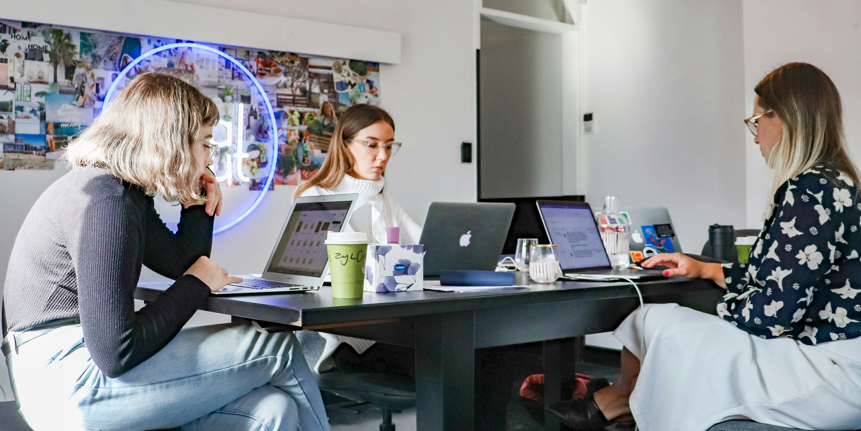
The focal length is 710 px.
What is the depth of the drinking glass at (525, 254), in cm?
225.6
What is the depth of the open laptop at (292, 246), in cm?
174.5
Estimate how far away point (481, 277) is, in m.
1.692
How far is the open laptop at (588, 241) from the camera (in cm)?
218.6
